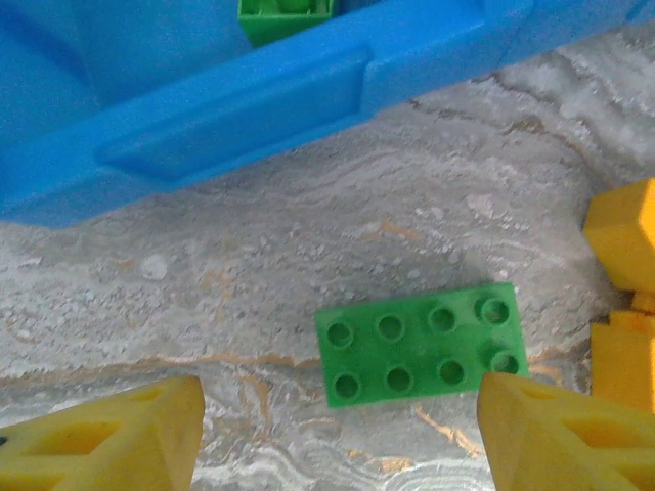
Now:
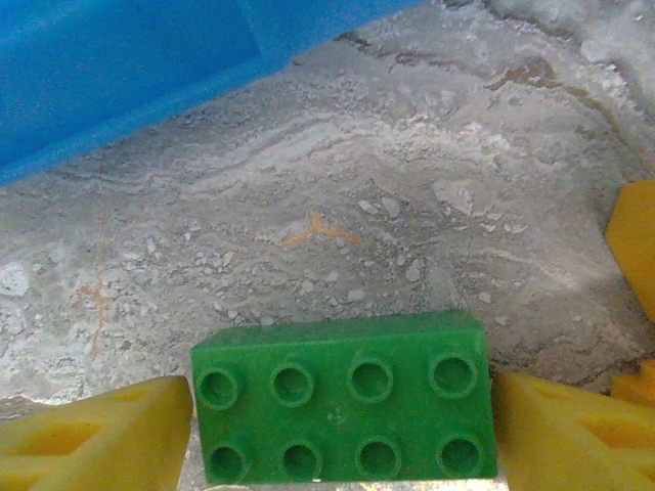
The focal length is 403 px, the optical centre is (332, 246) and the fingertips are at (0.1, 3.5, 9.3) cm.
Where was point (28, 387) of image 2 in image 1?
[162, 348]
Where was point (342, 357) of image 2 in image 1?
[422, 308]
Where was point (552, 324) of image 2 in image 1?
[550, 292]
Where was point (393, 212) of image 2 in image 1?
[439, 216]
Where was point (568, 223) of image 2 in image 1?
[557, 223]
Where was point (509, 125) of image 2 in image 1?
[515, 158]
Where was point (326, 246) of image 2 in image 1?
[392, 239]
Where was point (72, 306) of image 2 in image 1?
[200, 286]
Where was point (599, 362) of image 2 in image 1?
[583, 318]
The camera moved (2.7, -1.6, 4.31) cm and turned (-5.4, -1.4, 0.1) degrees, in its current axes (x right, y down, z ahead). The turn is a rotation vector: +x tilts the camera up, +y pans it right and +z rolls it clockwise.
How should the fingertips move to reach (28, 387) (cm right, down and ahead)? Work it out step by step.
In image 1: (162, 348)
Lens distortion: small
Without the rotation = (162, 348) rotated by (5.4, 1.4, -0.1) degrees = (177, 308)
Disparity in x = 177 − 28 = 149 px
Pixels from centre = 177 − 332 = -155 px
Depth = (focal length × move right − pixels from centre × move ahead) ÷ disparity = (403 × 2.7 − (-155) × 4.31) ÷ 149 = (1088.1 − (-668.05)) ÷ 149 = 1756.15 ÷ 149 = 11.8 cm
Right of the camera = (x − centre x) × depth ÷ focal length = (28 − 332) × 11.8 ÷ 403 = -8.9 cm
Down from the camera = (y − centre y) × depth ÷ focal length = (387 − 246) × 11.8 ÷ 403 = 4.1 cm
From the fingertips = (right, down, depth) − fingertips = (-8.9, 4.1, 11.8) − (0.1, 3.5, 9.3) = (-9.0, 0.6, 2.5) cm
Would the fingertips close on that exact spot? no
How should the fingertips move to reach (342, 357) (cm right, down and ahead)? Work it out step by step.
In image 1: (422, 308)
Lens distortion: small
Without the rotation = (422, 308) rotated by (5.4, 1.4, -0.1) degrees = (432, 270)
Disparity in x = 432 − 342 = 90 px
Pixels from centre = 432 − 332 = 100 px
Depth = (focal length × move right − pixels from centre × move ahead) ÷ disparity = (403 × 2.7 − 100 × 4.31) ÷ 90 = (1088.1 − 431) ÷ 90 = 657.1 ÷ 90 = 7.3 cm
Right of the camera = (x − centre x) × depth ÷ focal length = (342 − 332) × 7.3 ÷ 403 = 0.2 cm
Down from the camera = (y − centre y) × depth ÷ focal length = (357 − 246) × 7.3 ÷ 403 = 2.0 cm
From the fingertips = (right, down, depth) − fingertips = (0.2, 2.0, 7.3) − (0.1, 3.5, 9.3) = (0.1, -1.5, -2.0) cm
Would the fingertips close on that exact spot? no
